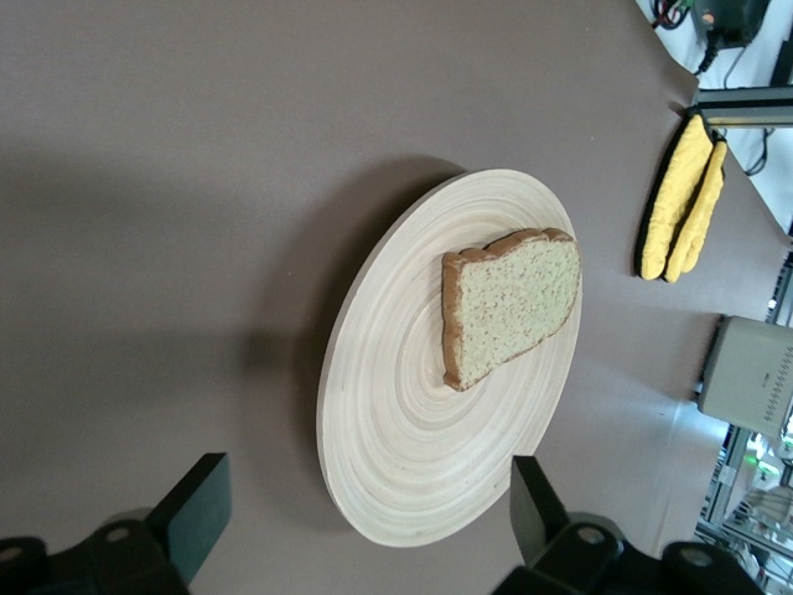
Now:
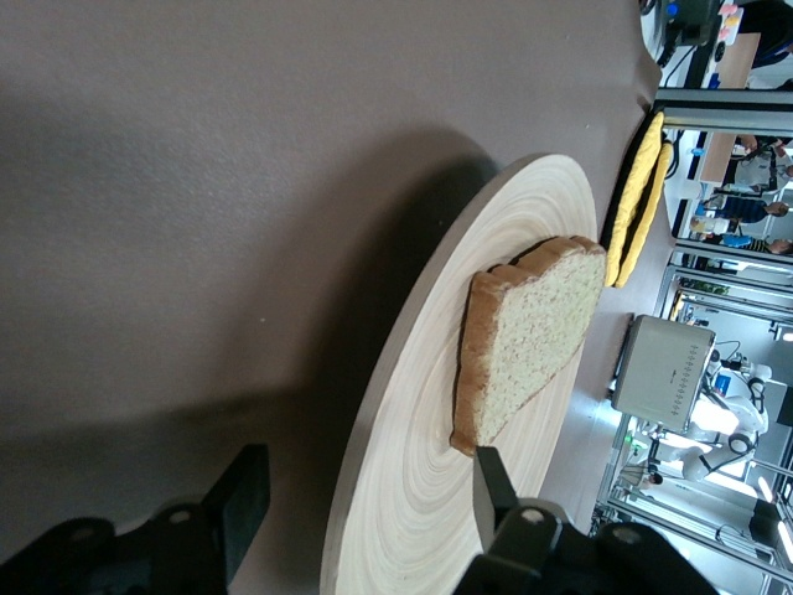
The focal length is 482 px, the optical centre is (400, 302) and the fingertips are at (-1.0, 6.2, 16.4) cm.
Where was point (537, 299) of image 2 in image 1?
[501, 273]
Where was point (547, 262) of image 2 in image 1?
[508, 246]
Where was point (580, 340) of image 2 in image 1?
[567, 313]
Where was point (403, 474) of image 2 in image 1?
[396, 393]
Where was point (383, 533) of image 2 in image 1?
[381, 430]
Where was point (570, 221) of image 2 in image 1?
[541, 217]
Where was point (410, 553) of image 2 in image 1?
[409, 453]
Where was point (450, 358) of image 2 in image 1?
[434, 314]
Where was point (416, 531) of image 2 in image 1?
[415, 439]
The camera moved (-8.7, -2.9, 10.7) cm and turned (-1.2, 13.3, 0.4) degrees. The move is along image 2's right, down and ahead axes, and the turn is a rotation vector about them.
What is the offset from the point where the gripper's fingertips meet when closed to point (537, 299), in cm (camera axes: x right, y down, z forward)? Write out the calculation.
In image 1: (501, 273)
Lens distortion: small
Corrected for the turn = (501, 273) rotated by (1.2, -13.3, -0.4) degrees = (387, 263)
Disparity in x = 387 - 537 = -150 px
Pixels from centre = 387 - 400 = -13 px
Depth = (focal length · move right - pixels from centre · move ahead) / disparity = (482 · (-8.7) - (-13) · 10.7) / (-150) = (-4193.4 - (-139.1)) / (-150) = -4054.3 / (-150) = 27.0 cm
Right of the camera = (x - centre x) · depth / focal length = (537 - 400) · 27.0 / 482 = 7.7 cm
Down from the camera = (y - centre y) · depth / focal length = (299 - 302) · 27.0 / 482 = -0.2 cm
Offset = (right, down, depth) - fingertips = (7.7, -0.2, 27.0) - (-1.0, 6.2, 16.4) = (8.7, -6.4, 10.6) cm
Between the fingers? no
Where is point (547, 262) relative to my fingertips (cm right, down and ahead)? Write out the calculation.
In image 1: (508, 246)
Lens distortion: small
Corrected for the turn = (508, 246) rotated by (1.2, -13.3, -0.4) degrees = (394, 237)
Disparity in x = 394 - 547 = -153 px
Pixels from centre = 394 - 400 = -6 px
Depth = (focal length · move right - pixels from centre · move ahead) / disparity = (482 · (-8.7) - (-6) · 10.7) / (-153) = (-4193.4 - (-64.2)) / (-153) = -4129.2 / (-153) = 27.0 cm
Right of the camera = (x - centre x) · depth / focal length = (547 - 400) · 27.0 / 482 = 8.2 cm
Down from the camera = (y - centre y) · depth / focal length = (262 - 302) · 27.0 / 482 = -2.2 cm
Offset = (right, down, depth) - fingertips = (8.2, -2.2, 27.0) - (-1.0, 6.2, 16.4) = (9.2, -8.4, 10.6) cm
Between the fingers? no
